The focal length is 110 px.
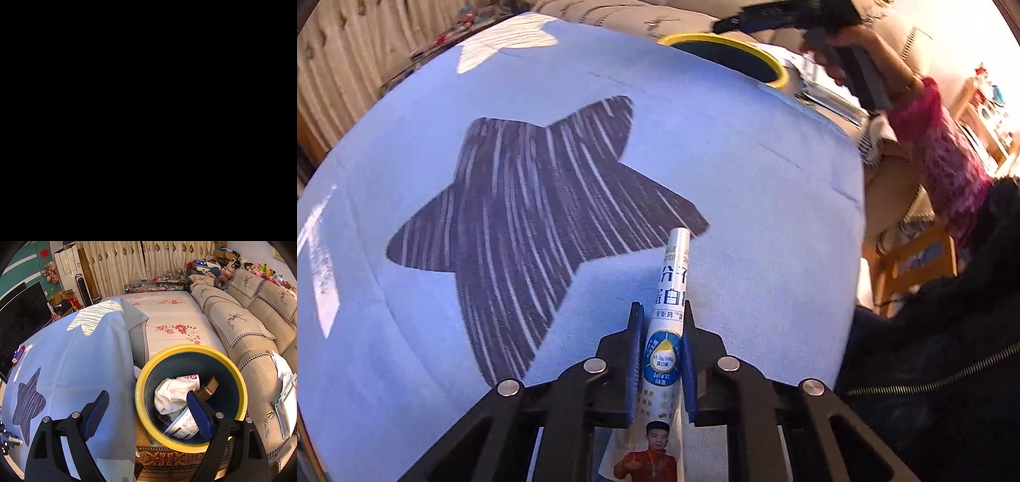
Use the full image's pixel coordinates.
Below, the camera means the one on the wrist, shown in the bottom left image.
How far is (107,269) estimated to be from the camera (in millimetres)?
1796

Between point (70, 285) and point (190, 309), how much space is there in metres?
2.386

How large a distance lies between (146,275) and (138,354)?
2.446 metres

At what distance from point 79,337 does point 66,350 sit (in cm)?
5.0

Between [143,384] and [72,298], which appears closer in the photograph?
[143,384]

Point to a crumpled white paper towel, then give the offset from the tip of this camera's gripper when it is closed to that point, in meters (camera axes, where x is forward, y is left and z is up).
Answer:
(172, 394), offset (0.141, -0.062, -0.045)

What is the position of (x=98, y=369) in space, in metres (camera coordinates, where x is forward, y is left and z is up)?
(0.188, 0.087, -0.012)

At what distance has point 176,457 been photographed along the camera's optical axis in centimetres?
56.0

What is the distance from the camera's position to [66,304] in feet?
5.001

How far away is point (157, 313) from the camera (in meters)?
1.314

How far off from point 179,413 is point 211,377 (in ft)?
0.418

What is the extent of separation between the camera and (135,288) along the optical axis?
202.5 centimetres

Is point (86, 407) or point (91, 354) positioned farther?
point (91, 354)

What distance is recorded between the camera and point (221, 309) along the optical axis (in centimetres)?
81.6

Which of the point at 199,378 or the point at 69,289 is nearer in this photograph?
the point at 199,378

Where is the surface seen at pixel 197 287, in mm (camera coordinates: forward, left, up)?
(1306, -737, 1111)

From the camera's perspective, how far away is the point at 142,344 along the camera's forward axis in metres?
0.525

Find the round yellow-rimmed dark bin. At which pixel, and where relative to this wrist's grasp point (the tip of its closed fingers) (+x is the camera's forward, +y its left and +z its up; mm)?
[185, 348], offset (131, -90, 69)

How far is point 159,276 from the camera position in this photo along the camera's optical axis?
2037mm

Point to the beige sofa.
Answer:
(250, 324)

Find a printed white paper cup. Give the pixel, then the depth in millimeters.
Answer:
(183,427), 190 millimeters
